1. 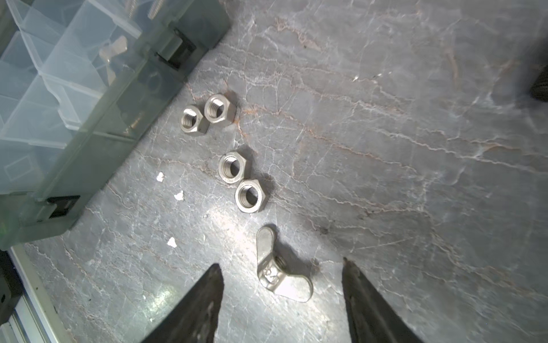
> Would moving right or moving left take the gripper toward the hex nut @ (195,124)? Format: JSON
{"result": "left"}
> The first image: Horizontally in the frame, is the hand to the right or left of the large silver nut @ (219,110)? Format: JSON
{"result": "right"}
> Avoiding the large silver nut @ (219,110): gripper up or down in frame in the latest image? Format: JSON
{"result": "down"}
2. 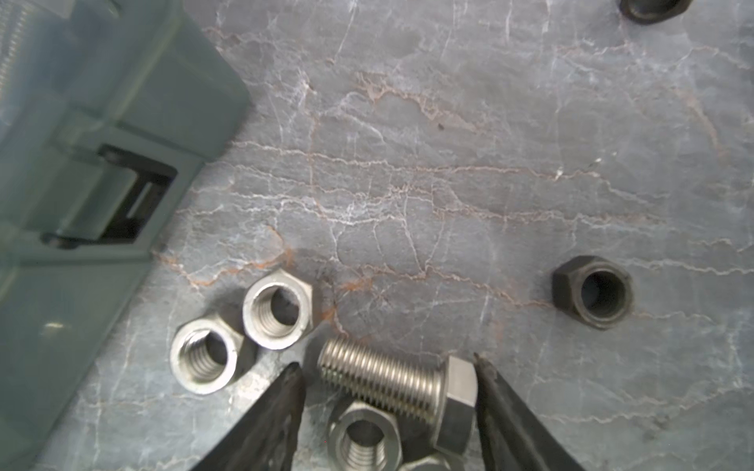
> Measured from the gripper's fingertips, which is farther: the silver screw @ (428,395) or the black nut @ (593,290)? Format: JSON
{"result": "black nut"}
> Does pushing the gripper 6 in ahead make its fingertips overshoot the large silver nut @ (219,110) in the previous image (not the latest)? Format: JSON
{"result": true}
